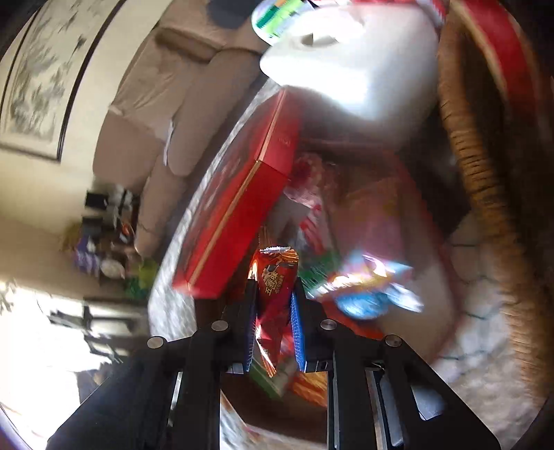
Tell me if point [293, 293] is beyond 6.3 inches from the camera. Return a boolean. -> false
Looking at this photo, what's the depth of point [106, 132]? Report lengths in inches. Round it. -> roughly 40 inches
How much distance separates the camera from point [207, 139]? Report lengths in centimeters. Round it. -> roughly 83 centimeters
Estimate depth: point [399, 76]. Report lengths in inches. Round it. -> roughly 4 inches
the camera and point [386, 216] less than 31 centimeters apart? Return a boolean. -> true
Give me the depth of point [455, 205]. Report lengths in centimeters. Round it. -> roughly 12 centimeters
